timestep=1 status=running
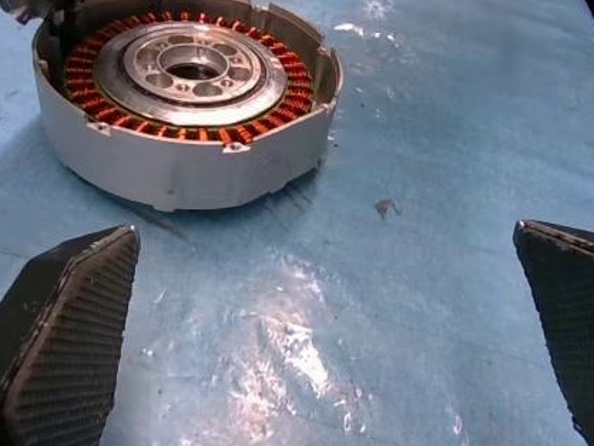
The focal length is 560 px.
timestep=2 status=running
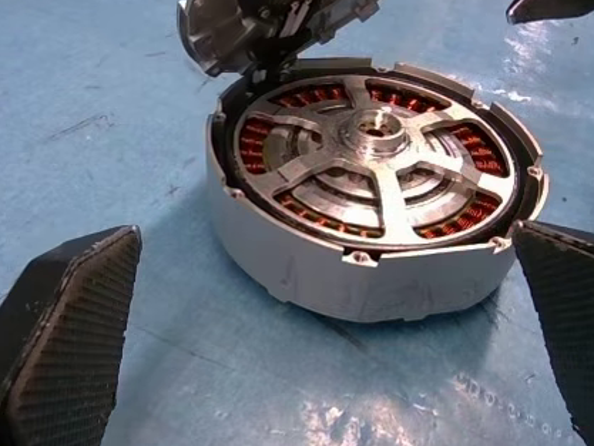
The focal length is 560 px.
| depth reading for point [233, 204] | 13.4 centimetres |
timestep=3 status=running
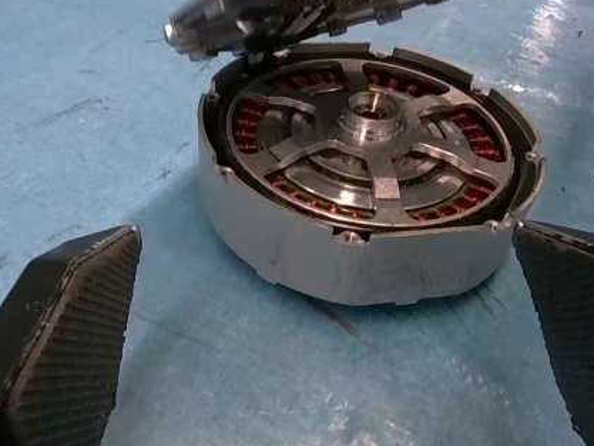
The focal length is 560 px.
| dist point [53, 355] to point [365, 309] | 9.0 centimetres |
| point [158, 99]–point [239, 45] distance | 9.0 centimetres |
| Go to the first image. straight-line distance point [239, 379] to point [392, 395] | 3.6 centimetres |
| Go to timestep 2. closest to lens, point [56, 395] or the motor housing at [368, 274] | point [56, 395] |
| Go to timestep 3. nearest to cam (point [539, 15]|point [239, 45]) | point [239, 45] |
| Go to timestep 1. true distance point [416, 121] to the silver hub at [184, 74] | 9.1 centimetres |
